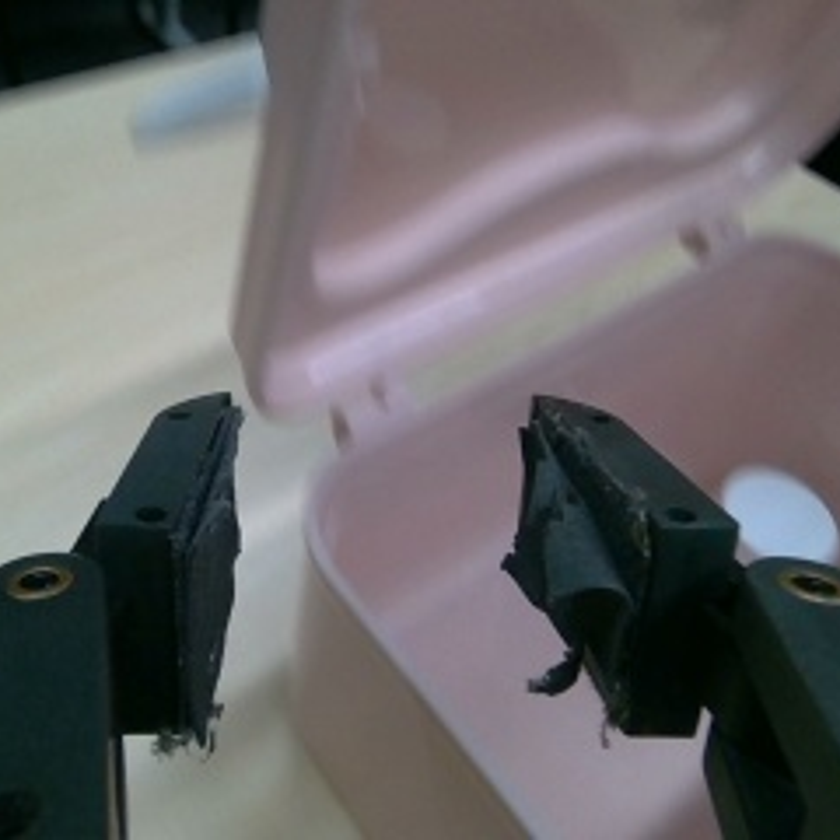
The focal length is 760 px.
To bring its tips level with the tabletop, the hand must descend 17.8cm.
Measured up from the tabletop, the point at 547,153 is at 16.7cm.
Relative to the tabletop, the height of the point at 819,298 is 11.0cm.
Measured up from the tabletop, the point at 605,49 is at 19.1cm.
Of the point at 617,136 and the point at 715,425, the point at 715,425 is lower.
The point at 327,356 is 13.4cm above the tabletop.
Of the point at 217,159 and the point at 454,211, the point at 454,211 is higher.
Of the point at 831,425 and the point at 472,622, the point at 831,425 is higher.
